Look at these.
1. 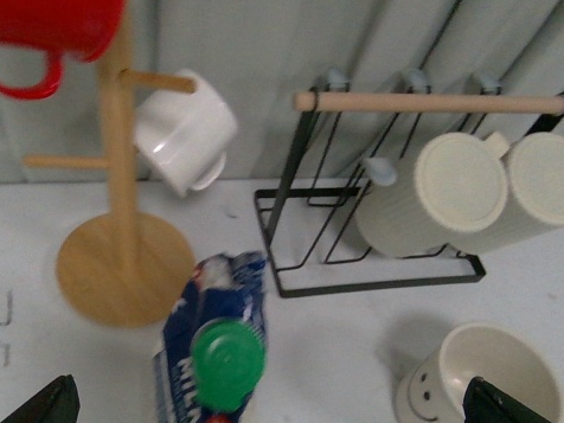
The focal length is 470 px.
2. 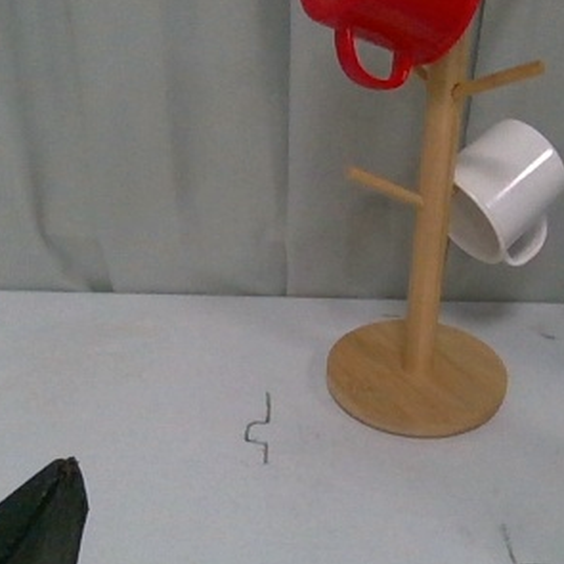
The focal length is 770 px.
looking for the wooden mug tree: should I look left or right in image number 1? Left
